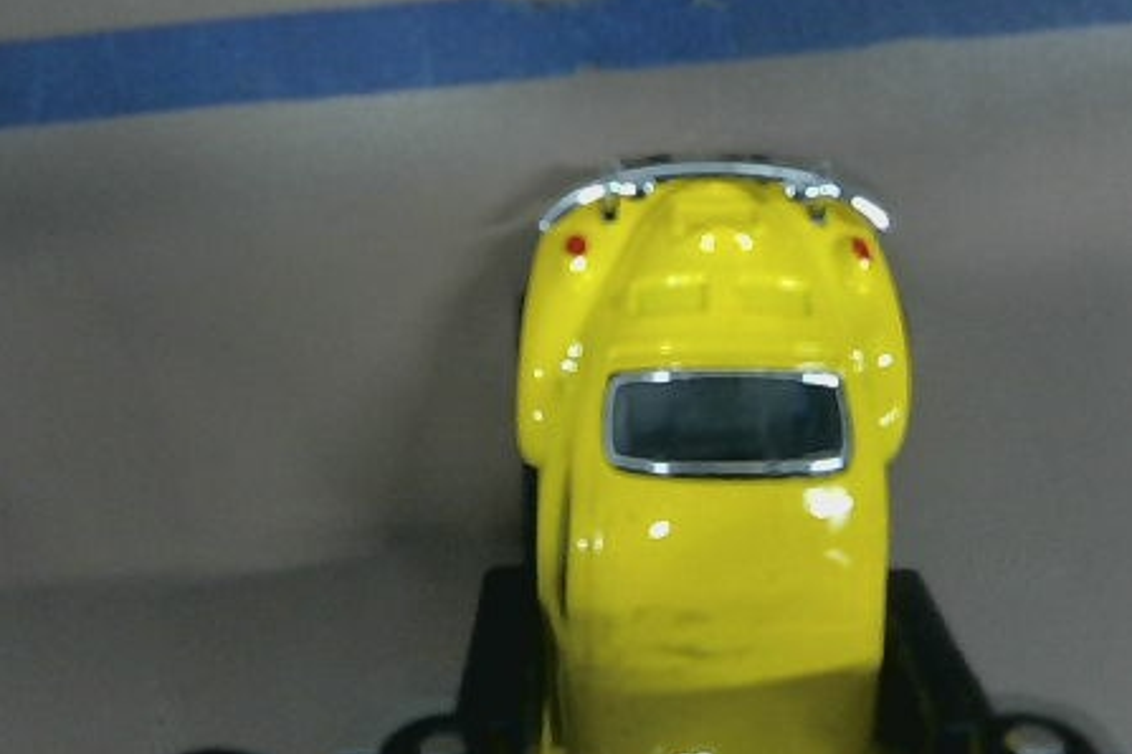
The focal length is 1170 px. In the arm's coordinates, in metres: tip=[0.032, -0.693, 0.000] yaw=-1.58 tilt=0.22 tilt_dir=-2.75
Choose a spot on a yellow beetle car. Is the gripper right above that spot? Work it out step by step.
Yellow beetle car: at (715, 373)
Where the gripper would land: (697, 639)
Offset right in the image ≈ 0.000 m
Offset up in the image ≈ 0.046 m
Image right, in the arm's axes = (cos(yaw), sin(yaw)) = (cos(-1.58), sin(-1.58)) = (-0.009, -1.000)
Image up, in the arm's axes = (-sin(yaw), cos(yaw)) = (1.000, -0.009)
Move = offset right · image right + offset up · image up = 0.000 · (-0.009, -1.000) + 0.046 · (1.000, -0.009) = (0.046, 0.000) m
New position = tip + move = (0.032, -0.693) + (0.046, 0.000) = (0.078, -0.693) m
Distance to move = √(0.046² + 0.000²) = 0.046 m
Lined up (within 0.02 m)? 0.046 ≥ 0.02, so no
